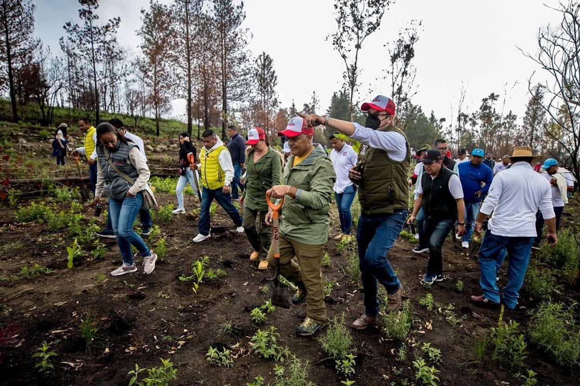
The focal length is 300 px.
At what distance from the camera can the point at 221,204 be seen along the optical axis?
619cm

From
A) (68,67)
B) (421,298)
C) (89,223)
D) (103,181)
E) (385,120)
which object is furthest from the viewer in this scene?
(68,67)

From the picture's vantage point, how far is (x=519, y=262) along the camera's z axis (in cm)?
396

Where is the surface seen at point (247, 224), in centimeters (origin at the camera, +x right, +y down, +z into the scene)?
(-73, 56, 532)

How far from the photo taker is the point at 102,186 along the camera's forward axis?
5.52m

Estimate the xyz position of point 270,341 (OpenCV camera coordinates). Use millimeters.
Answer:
(-211, 1670, 3359)

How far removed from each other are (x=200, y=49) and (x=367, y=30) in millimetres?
12964

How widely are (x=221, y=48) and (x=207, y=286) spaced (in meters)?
25.4

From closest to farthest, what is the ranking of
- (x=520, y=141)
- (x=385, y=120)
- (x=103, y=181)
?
1. (x=385, y=120)
2. (x=103, y=181)
3. (x=520, y=141)

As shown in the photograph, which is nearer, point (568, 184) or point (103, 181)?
point (103, 181)

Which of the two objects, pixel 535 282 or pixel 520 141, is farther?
pixel 520 141

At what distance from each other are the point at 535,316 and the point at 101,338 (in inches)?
203

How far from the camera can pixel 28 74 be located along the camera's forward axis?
70.3 ft

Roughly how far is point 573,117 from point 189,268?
6.39m

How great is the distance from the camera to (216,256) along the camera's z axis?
5.87m

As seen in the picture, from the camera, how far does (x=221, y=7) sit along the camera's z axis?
25.5 metres

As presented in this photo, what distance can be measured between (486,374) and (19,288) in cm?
594

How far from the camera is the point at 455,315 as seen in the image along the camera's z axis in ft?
13.3

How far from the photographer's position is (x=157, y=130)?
2665 centimetres

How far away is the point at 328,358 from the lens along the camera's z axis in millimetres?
3043

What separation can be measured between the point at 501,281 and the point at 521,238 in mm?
1853

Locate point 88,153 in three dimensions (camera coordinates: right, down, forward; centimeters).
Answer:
(-470, -91, 745)

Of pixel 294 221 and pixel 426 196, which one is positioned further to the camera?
pixel 426 196
